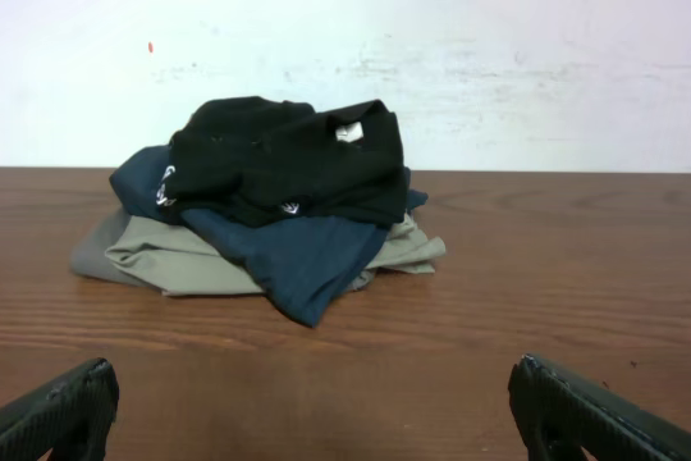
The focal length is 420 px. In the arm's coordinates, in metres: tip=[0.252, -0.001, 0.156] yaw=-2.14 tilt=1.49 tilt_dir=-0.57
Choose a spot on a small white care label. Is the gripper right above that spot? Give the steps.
Small white care label: at (347, 133)
Where the gripper would land: below the picture
Offset right in the picture ≈ 0.033 m
Offset up in the picture ≈ 0.349 m
Picture right, in the arm's axes = (cos(yaw), sin(yaw)) = (cos(-2.14), sin(-2.14)) = (-0.539, -0.842)
Picture up, in the arm's axes = (-sin(yaw), cos(yaw)) = (0.842, -0.539)
Move = offset right · picture right + offset up · picture up = 0.033 · (-0.539, -0.842) + 0.349 · (0.842, -0.539) = (0.276, -0.216) m
New position = tip + move = (0.252, -0.001) + (0.276, -0.216) = (0.528, -0.217) m
Length of the move = √(0.276² + (-0.216)²) = 0.350 m
Lined up (within 0.02 m)? 0.350 ≥ 0.02, so no
